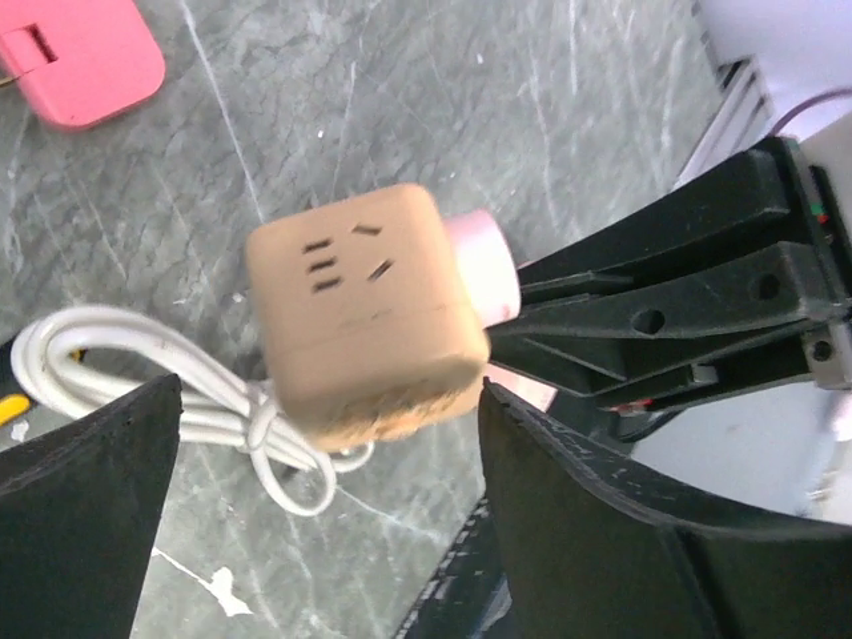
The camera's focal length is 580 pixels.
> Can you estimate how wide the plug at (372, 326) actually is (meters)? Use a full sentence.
The real width of the plug at (372, 326) is roughly 0.055 metres.
